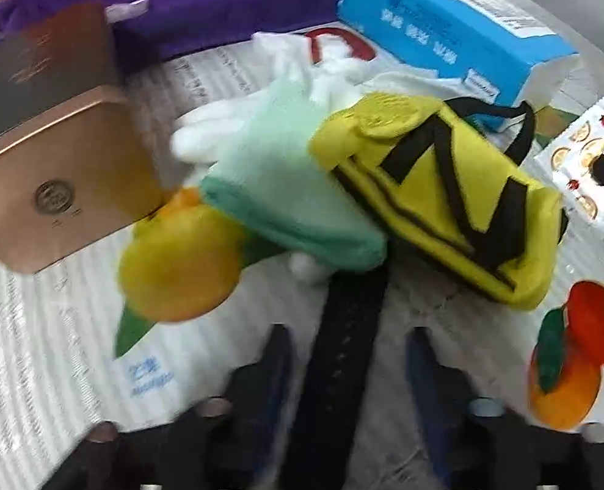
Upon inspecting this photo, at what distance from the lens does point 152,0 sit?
10.69 inches

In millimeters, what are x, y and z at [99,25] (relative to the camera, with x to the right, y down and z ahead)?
(-98, -100, 134)

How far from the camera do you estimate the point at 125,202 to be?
14.1 cm

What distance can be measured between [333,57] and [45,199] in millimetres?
150

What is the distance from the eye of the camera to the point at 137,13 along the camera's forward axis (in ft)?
0.600

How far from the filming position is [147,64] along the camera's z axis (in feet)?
0.685

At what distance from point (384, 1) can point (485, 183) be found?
0.487 feet

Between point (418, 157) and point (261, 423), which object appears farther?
point (418, 157)

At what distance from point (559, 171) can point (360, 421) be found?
178mm

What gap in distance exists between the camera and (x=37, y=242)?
0.125 m

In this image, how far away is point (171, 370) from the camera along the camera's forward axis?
119 mm

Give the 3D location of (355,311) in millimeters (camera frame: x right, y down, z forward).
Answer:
(19, 24, 132)

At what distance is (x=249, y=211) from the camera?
0.406ft

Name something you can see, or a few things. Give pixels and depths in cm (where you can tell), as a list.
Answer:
- gold-ended box [49, 159]: 10.5 cm
- fruit-print tablecloth [19, 367]
- yellow pouch [440, 208]: 13.0 cm
- pale green cloth [288, 190]: 12.4 cm
- black strap [343, 367]: 12.2 cm

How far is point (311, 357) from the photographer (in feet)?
0.405

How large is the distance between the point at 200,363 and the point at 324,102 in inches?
4.52

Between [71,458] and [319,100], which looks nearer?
[71,458]

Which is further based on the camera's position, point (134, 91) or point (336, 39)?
point (134, 91)
